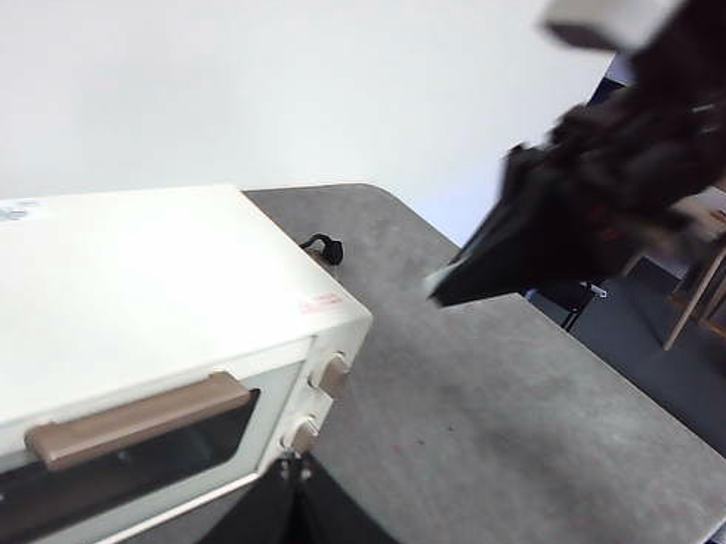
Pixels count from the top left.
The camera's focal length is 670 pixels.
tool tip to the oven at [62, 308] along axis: 28.7 centimeters
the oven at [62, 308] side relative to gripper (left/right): Left
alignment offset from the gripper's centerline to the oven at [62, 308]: Left 14.3 centimeters / down 5.5 centimeters
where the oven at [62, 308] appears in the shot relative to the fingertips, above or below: Above
